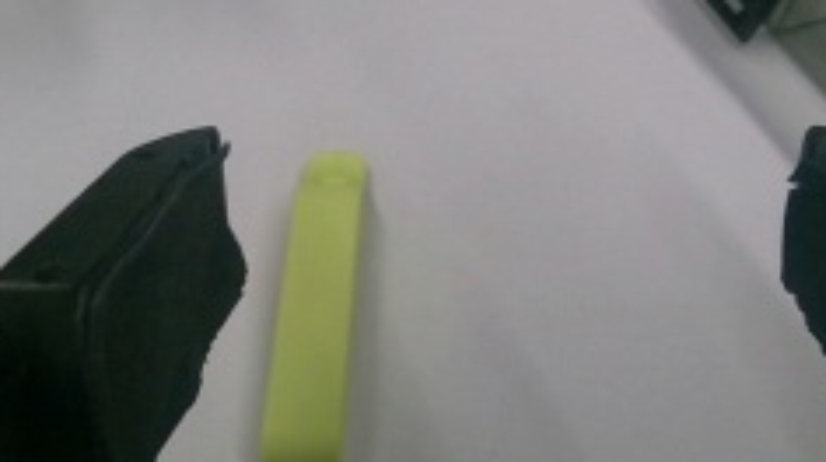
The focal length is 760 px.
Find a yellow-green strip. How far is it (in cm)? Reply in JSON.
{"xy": [302, 428], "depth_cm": 12.5}
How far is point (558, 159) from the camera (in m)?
0.17
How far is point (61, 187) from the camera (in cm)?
16.2
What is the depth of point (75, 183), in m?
0.16
